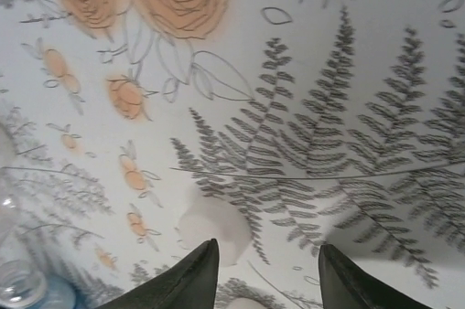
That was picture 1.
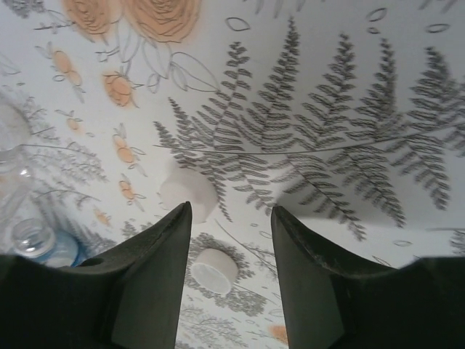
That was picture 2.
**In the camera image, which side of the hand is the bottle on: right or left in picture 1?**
left

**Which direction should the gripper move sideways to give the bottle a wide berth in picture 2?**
right

